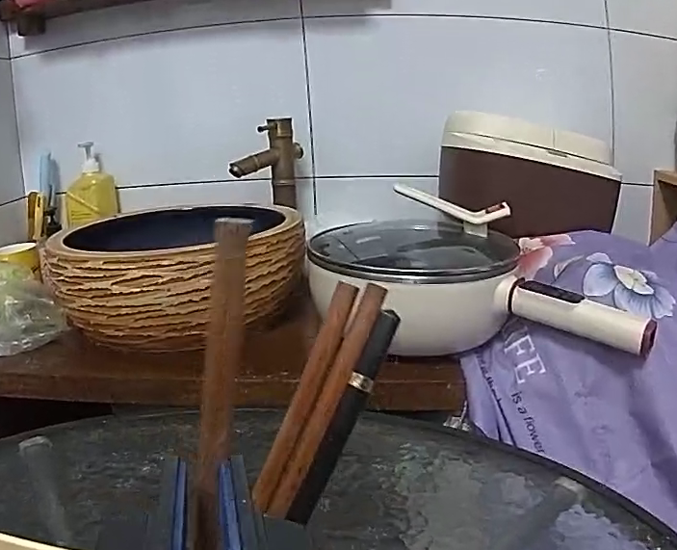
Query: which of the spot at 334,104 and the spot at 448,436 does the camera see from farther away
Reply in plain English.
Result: The spot at 334,104 is the farther one.
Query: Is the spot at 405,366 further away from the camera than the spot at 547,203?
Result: no
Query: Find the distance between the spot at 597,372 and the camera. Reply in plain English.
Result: It's roughly 0.631m from the lens.
